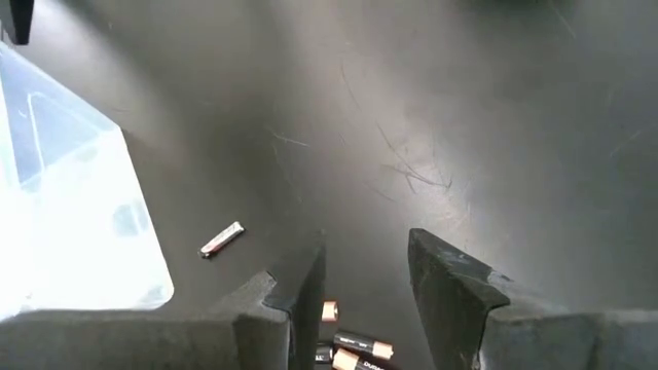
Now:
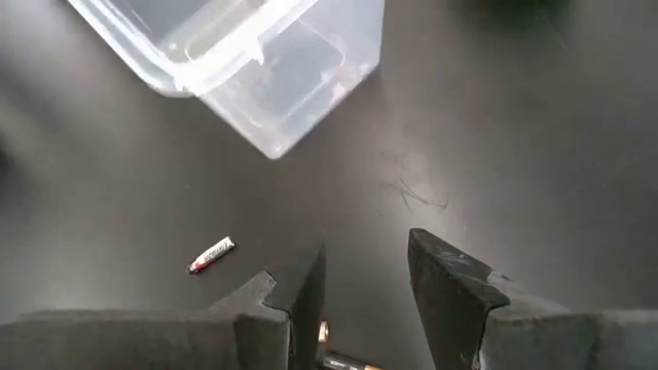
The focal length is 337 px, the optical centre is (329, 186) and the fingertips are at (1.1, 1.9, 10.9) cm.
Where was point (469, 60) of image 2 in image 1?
[470, 42]
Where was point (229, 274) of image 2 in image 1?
[240, 257]
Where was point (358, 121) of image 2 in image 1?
[360, 104]
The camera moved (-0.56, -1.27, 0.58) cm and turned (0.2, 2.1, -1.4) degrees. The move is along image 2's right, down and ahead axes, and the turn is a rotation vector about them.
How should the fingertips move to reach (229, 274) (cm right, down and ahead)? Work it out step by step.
Match in image 1: (240, 257)
Lens distortion: small
Corrected for the turn = (240, 257) rotated by (-0.2, -2.1, 1.4) degrees = (225, 257)
Disparity in y = 257 - 274 = -17 px
Pixels from centre = 257 - 186 = 71 px
Depth = (focal length × move down - pixels from centre × move ahead) / disparity = (337 × (-1.27) - 71 × 0.58) / (-17) = (-427.99 - 41.18) / (-17) = -469.17 / (-17) = 27.6 cm
Right of the camera = (x - centre x) × depth / focal length = (229 - 329) × 27.6 / 337 = -8.2 cm
Down from the camera = (y - centre y) × depth / focal length = (274 - 186) × 27.6 / 337 = 7.2 cm
From the fingertips = (right, down, depth) - fingertips = (-8.2, 7.2, 27.6) - (1.1, 1.9, 10.9) = (-9.3, 5.3, 16.7) cm
Would closing now pinch that exact spot? no
